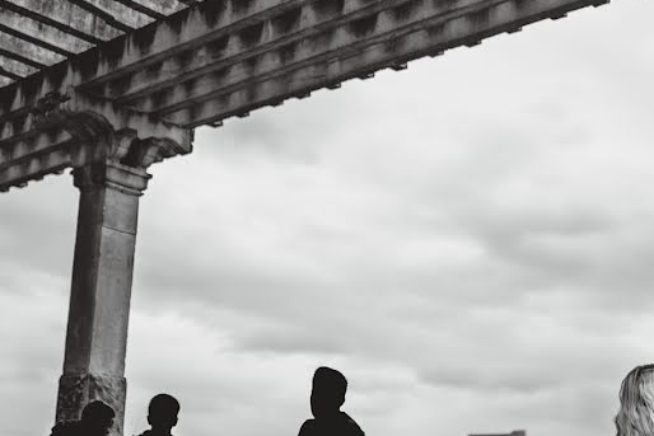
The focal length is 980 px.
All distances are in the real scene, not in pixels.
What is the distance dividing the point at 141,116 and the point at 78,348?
100 inches

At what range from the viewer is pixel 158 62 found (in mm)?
9748

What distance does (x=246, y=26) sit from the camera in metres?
8.85

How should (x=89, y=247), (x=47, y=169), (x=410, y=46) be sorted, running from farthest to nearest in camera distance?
(x=47, y=169)
(x=89, y=247)
(x=410, y=46)

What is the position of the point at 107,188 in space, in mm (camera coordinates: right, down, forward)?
(-2323, -312, 10405)

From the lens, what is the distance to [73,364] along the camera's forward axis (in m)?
10.0

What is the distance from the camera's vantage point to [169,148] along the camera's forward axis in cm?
1083

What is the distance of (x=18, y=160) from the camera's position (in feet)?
41.2

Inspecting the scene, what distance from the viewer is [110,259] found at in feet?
33.6

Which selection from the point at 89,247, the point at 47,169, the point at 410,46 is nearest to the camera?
the point at 410,46

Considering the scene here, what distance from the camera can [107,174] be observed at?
10.4 metres

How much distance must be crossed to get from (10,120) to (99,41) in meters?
2.21

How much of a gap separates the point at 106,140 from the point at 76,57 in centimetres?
94

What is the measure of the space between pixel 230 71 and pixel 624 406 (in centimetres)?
573

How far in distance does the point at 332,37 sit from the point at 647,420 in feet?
16.1

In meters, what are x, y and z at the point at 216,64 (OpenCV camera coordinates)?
(-1.07, -1.49, 9.45)

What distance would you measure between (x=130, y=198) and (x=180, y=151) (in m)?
0.77

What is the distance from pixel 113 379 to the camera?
9.95m

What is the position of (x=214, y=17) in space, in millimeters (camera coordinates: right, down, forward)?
(-1033, -1843, 8935)

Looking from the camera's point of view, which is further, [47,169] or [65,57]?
[47,169]

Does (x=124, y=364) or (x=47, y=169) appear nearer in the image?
(x=124, y=364)

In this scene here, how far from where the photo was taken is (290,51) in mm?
9292

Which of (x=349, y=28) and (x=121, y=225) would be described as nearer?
(x=349, y=28)
